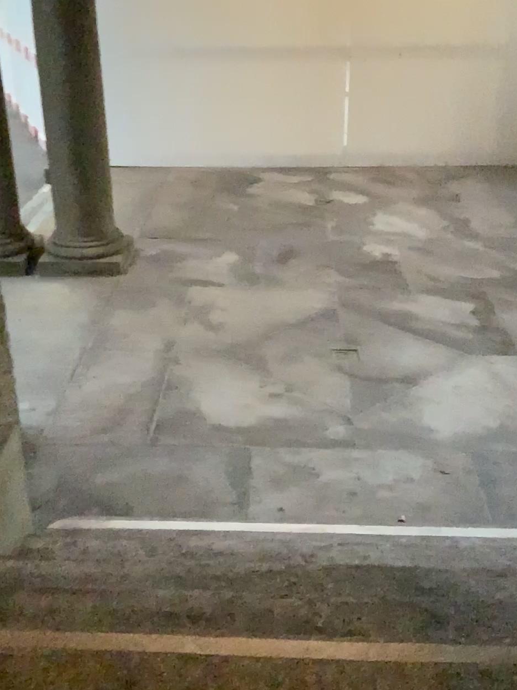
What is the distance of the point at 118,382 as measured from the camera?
15.3ft

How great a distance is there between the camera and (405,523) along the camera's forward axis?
11.5 feet

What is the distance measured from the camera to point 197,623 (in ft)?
7.03

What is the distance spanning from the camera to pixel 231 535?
3.18 meters

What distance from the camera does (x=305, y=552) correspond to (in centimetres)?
293

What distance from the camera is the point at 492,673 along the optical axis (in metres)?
1.87

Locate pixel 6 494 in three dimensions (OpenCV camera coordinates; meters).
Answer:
(-0.82, 0.49, 2.88)

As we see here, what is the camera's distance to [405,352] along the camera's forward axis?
16.2 feet

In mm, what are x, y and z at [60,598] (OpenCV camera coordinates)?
(-512, 654, 2297)

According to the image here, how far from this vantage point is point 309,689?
1.84 meters

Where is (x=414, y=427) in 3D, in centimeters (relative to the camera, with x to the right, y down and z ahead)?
(74, 39, 425)

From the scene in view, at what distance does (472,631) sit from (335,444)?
6.62 feet

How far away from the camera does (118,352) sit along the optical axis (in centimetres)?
496
